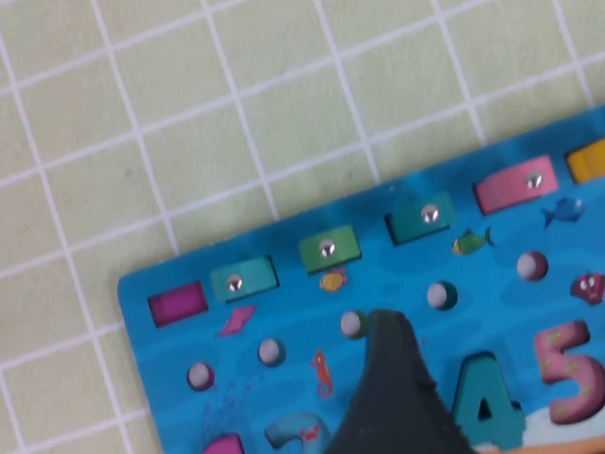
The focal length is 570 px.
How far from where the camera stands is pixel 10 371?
270 millimetres

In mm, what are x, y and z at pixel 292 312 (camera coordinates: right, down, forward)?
(-5, 34, 248)

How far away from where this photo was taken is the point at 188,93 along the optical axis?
10.49 inches

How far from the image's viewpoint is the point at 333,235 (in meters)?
0.21

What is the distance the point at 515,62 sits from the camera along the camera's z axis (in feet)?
0.82

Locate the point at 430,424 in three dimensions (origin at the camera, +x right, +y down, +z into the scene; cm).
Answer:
(1.5, 2.3, 7.0)

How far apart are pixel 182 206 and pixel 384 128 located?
0.320 feet

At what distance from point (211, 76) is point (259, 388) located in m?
0.14

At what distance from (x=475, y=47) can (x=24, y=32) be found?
211mm

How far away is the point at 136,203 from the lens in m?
0.27

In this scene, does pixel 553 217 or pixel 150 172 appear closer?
pixel 553 217

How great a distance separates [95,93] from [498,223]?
7.57 inches

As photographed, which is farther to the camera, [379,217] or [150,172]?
[150,172]

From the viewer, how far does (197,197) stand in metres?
0.26

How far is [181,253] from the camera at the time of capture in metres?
0.26

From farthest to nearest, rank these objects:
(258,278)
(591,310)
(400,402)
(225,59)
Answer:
(225,59)
(591,310)
(258,278)
(400,402)

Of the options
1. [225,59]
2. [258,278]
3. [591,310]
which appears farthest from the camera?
[225,59]

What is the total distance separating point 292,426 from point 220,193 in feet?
0.35

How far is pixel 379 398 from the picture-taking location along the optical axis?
0.08 m

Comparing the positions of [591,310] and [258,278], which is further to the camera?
[591,310]

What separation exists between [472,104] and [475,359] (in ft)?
0.36

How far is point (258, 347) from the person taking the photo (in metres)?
0.25

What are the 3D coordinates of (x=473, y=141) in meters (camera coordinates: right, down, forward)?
(0.073, -0.040, 0.250)
